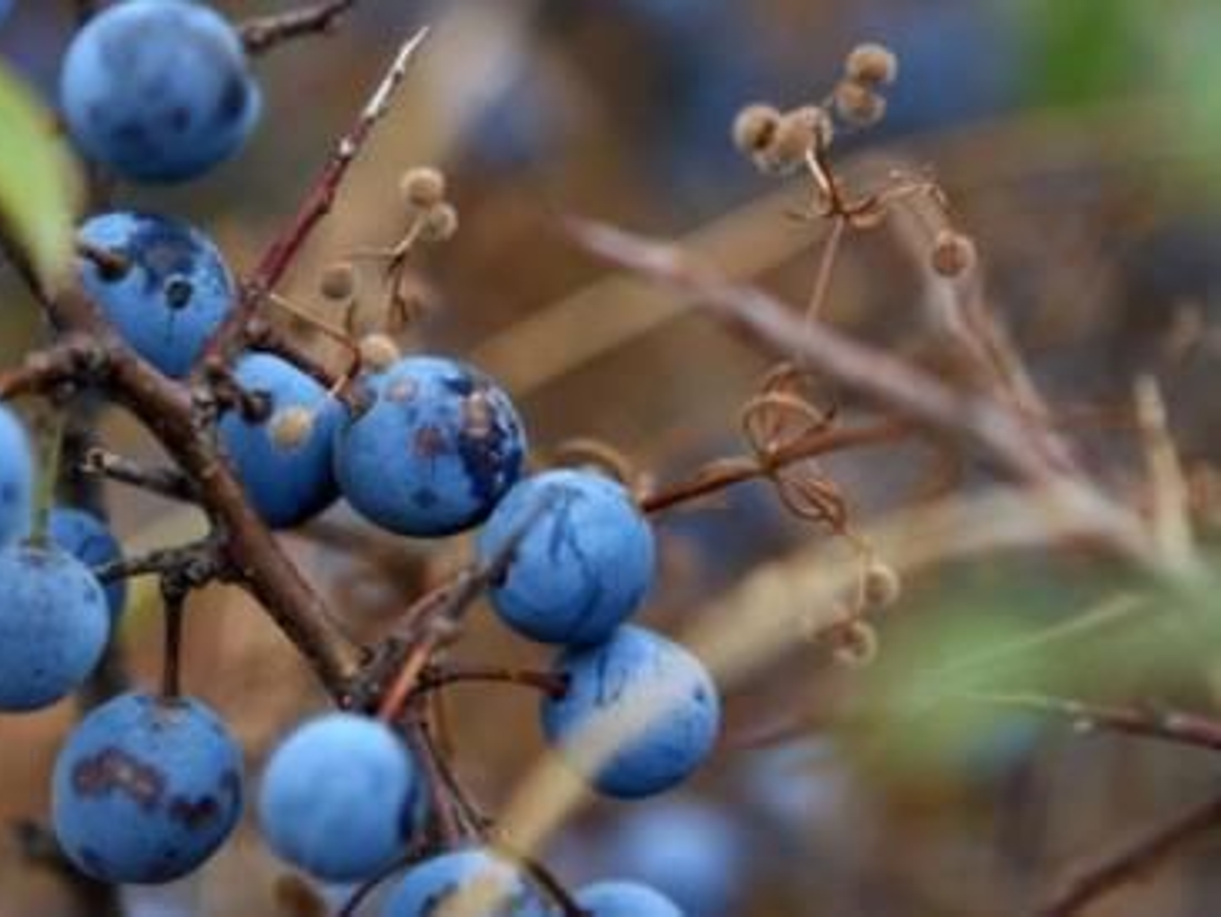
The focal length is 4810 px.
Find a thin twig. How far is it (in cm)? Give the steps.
Location: (306, 215)
Endpoints: (209, 369), (423, 31)
Size in the image = sqrt((423 - 209)**2 + (369 - 31)**2) = 400 px
Physical size ~ 2.6 cm
Distance = focal length * physical size / size in the image = 4810 * 2.6 / 400 = 31.3 cm
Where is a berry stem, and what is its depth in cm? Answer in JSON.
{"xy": [45, 473], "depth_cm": 29.9}
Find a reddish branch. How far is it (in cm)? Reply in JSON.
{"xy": [168, 396], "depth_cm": 30.1}
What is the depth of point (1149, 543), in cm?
37.9
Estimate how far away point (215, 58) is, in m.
0.303
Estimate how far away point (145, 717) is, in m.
0.314
